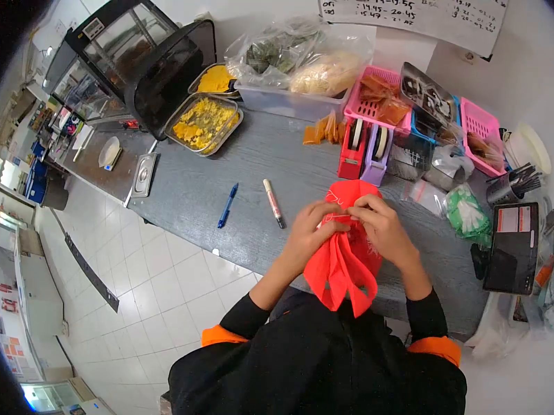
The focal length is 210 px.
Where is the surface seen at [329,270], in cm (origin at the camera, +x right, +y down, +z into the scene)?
(6.6, 8.0, 25.8)

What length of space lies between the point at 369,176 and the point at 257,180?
307 mm

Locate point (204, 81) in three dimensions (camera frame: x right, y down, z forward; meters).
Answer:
(-0.321, -0.538, 0.758)

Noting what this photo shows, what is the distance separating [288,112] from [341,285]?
21.93 inches

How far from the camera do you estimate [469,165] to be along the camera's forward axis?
38.8 centimetres

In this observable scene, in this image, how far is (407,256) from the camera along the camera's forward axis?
265mm

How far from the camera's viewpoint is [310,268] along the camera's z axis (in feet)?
0.860

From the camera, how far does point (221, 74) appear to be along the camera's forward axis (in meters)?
0.710

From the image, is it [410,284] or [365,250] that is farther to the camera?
[365,250]

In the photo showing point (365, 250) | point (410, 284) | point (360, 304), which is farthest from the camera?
point (365, 250)

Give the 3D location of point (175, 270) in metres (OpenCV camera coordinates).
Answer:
(-0.775, 0.464, 1.429)

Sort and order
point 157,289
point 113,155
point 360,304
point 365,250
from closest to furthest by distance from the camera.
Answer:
point 360,304, point 365,250, point 113,155, point 157,289

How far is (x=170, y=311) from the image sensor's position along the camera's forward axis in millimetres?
1360

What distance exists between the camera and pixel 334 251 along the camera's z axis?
0.883ft

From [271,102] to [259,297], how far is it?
1.881 feet

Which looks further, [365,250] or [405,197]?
[405,197]

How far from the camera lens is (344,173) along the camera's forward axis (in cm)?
53.7

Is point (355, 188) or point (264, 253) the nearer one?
point (355, 188)

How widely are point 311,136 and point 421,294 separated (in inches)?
19.87

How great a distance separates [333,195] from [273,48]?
0.488 meters

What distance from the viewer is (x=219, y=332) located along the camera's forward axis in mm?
318

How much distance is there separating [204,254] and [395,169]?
1.306 meters

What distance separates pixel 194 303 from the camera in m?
1.343
